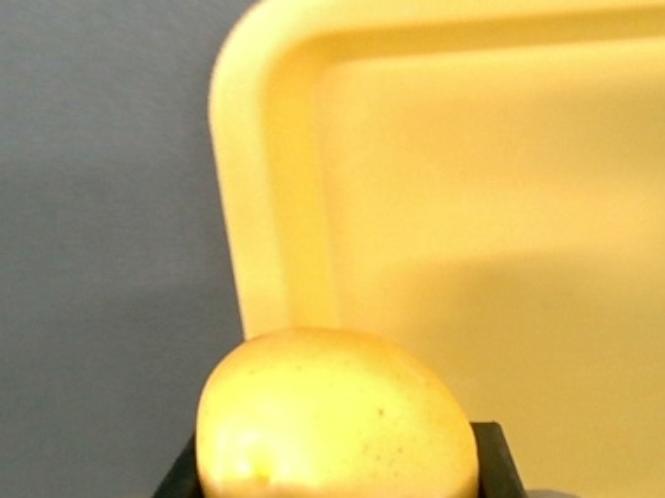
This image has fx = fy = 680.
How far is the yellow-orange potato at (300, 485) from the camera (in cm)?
12.7
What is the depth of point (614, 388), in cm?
23.8
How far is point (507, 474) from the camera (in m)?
0.133
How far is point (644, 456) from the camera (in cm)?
24.7
